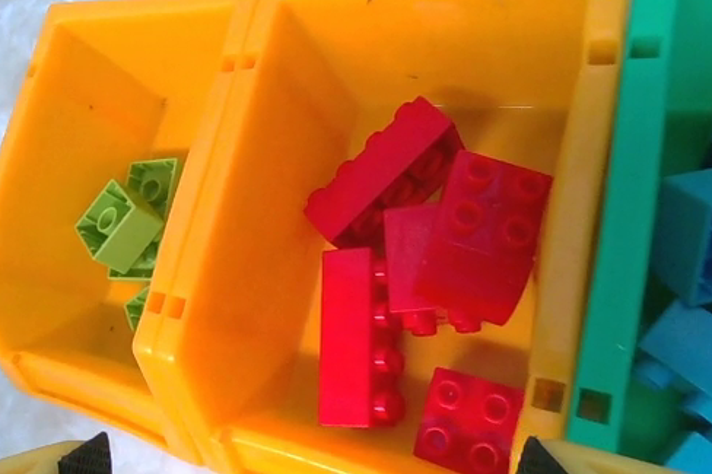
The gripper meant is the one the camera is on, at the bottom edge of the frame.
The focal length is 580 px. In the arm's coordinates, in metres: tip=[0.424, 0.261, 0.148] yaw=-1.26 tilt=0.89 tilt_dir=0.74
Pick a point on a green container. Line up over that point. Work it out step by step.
Green container: at (702, 24)
Going straight down, the gripper lands at: (465, 460)
Offset right in the picture ≈ 0.084 m
Offset up in the picture ≈ 0.115 m
Picture right, in the arm's axes = (cos(yaw), sin(yaw)) = (cos(-1.26), sin(-1.26)) = (0.306, -0.952)
Picture up, in the arm's axes = (-sin(yaw), cos(yaw)) = (0.952, 0.306)
Move = offset right * picture right + offset up * picture up = 0.084 * (0.306, -0.952) + 0.115 * (0.952, 0.306) = (0.135, -0.045) m
Goal = tip + move = (0.424, 0.261) + (0.135, -0.045) = (0.559, 0.216) m
Distance to move = sqrt(0.135^2 + (-0.045)^2) = 0.142 m
Lined up before the move (within 0.02 m)? 0.142 >= 0.02, so no
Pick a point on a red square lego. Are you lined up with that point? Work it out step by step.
Red square lego: at (471, 413)
Going straight down, the gripper lands at: (465, 460)
Offset right in the picture ≈ 0.003 m
Offset up in the picture ≈ 0.015 m
Picture right, in the arm's axes = (cos(yaw), sin(yaw)) = (cos(-1.26), sin(-1.26)) = (0.306, -0.952)
Picture up, in the arm's axes = (-sin(yaw), cos(yaw)) = (0.952, 0.306)
Move = offset right * picture right + offset up * picture up = 0.003 * (0.306, -0.952) + 0.015 * (0.952, 0.306) = (0.015, 0.002) m
Goal = tip + move = (0.424, 0.261) + (0.015, 0.002) = (0.439, 0.263) m
Distance to move = sqrt(0.015^2 + 0.002^2) = 0.015 m
Lined up (within 0.02 m)? 0.015 < 0.02, so yes
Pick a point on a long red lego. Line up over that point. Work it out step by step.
Long red lego: at (403, 162)
Going straight down, the gripper lands at: (465, 460)
Offset right in the picture ≈ -0.010 m
Offset up in the picture ≈ 0.105 m
Picture right, in the arm's axes = (cos(yaw), sin(yaw)) = (cos(-1.26), sin(-1.26)) = (0.306, -0.952)
Picture up, in the arm's axes = (-sin(yaw), cos(yaw)) = (0.952, 0.306)
Move = offset right * picture right + offset up * picture up = -0.010 * (0.306, -0.952) + 0.105 * (0.952, 0.306) = (0.097, 0.042) m
Goal = tip + move = (0.424, 0.261) + (0.097, 0.042) = (0.521, 0.303) m
Distance to move = sqrt(0.097^2 + 0.042^2) = 0.106 m
Lined up before the move (within 0.02 m)? 0.106 >= 0.02, so no
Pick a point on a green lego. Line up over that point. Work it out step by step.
Green lego: at (118, 225)
Going straight down, the gripper lands at: (465, 460)
Offset right in the picture ≈ -0.141 m
Offset up in the picture ≈ 0.101 m
Picture right, in the arm's axes = (cos(yaw), sin(yaw)) = (cos(-1.26), sin(-1.26)) = (0.306, -0.952)
Picture up, in the arm's axes = (-sin(yaw), cos(yaw)) = (0.952, 0.306)
Move = offset right * picture right + offset up * picture up = -0.141 * (0.306, -0.952) + 0.101 * (0.952, 0.306) = (0.053, 0.165) m
Goal = tip + move = (0.424, 0.261) + (0.053, 0.165) = (0.477, 0.426) m
Distance to move = sqrt(0.053^2 + 0.165^2) = 0.173 m
Lined up before the move (within 0.02 m)? 0.173 >= 0.02, so no
